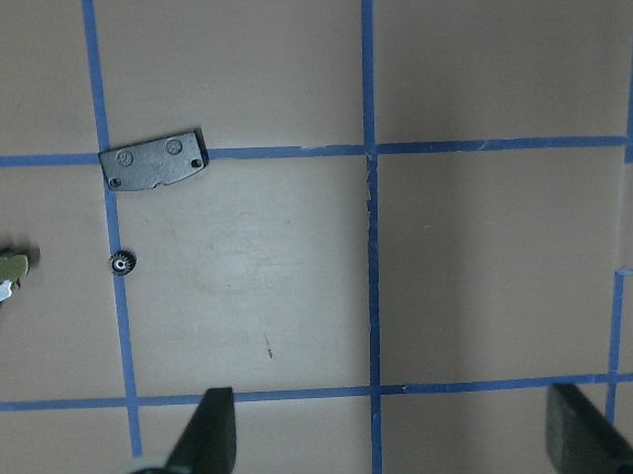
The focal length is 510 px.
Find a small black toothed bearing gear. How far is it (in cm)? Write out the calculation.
Position in the image: (122, 261)
Endpoints: (110, 268), (135, 256)
Span in pixels = √((135 − 110)² + (268 − 256)²) = 28 px
Real span ≈ 2.4 cm
Distance from the camera = focal length × real span ÷ span in pixels = 510 × 2.4 ÷ 28 = 43.7 cm
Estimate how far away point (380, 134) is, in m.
0.465
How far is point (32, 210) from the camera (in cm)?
46.7
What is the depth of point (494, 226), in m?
0.485
